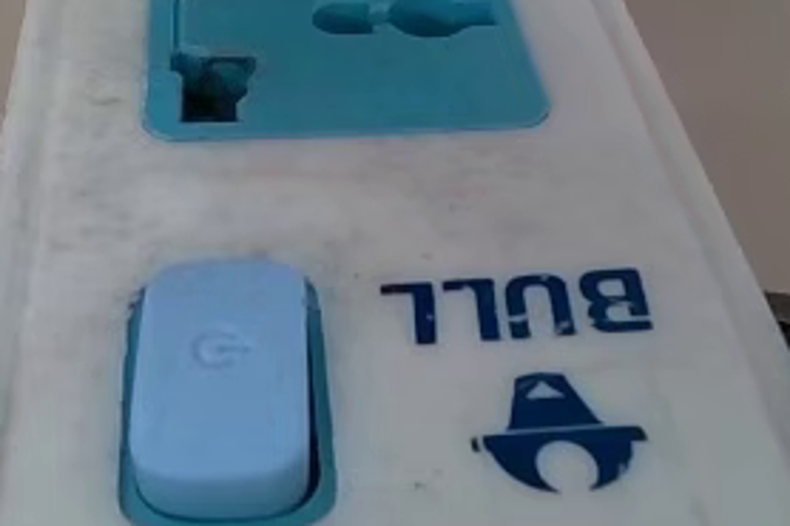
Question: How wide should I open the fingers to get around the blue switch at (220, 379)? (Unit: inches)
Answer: It's about 0.4 in across.

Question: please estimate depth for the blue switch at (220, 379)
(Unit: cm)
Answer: It's roughly 6.7 cm from the lens.

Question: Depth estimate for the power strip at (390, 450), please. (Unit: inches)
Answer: It's roughly 2.7 in from the lens.

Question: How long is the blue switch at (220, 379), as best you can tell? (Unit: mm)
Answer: My estimate is 17 mm.

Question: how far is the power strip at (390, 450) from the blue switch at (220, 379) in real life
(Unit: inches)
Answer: Approximately 0.4 in.

